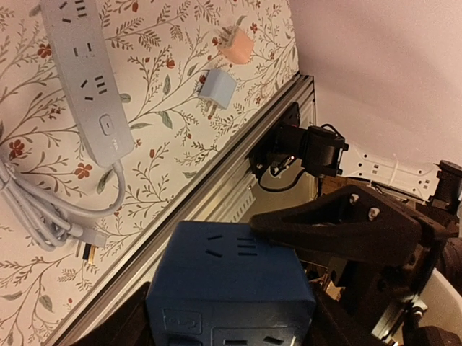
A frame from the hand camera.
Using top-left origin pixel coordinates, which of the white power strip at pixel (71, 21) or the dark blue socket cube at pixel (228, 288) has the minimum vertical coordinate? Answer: the white power strip
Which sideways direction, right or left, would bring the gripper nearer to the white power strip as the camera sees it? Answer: left
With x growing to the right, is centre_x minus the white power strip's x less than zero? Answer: no
